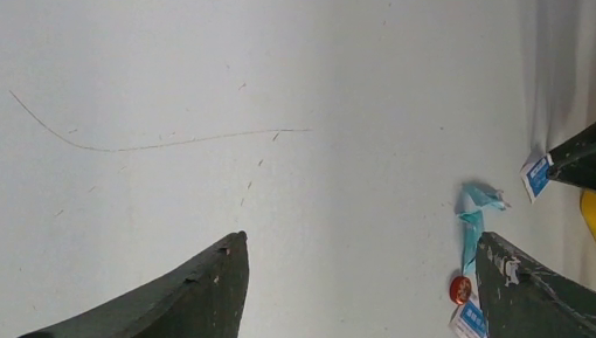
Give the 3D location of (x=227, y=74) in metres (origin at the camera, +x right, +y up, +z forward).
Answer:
(-0.040, 0.055, 0.299)

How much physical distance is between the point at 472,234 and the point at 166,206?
0.939 feet

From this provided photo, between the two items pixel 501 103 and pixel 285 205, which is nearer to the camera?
pixel 285 205

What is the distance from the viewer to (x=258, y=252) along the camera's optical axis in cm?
31.9

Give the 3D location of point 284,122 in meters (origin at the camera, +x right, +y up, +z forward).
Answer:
(-0.007, 0.030, 0.325)

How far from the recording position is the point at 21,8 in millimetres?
239

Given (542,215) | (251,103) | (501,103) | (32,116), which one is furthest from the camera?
(542,215)

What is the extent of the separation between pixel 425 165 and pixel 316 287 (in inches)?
5.59

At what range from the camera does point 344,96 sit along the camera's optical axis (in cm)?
35.3

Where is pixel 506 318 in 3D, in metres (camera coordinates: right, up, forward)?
(0.048, -0.035, 0.110)

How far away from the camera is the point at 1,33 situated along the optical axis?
0.772 feet

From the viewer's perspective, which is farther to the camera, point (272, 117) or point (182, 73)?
point (272, 117)

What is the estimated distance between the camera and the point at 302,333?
1.125 feet

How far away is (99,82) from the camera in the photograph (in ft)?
0.852

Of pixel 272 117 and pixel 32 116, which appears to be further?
pixel 272 117

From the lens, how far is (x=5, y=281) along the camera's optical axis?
0.241 metres

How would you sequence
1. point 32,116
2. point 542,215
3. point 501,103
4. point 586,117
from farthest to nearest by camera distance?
point 586,117
point 542,215
point 501,103
point 32,116

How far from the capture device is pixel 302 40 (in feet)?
1.081

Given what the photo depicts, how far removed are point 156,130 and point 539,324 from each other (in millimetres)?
228

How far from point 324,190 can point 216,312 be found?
0.233m

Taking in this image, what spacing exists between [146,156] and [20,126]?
0.187 feet

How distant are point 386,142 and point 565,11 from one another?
335 millimetres

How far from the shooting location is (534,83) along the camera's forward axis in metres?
0.516
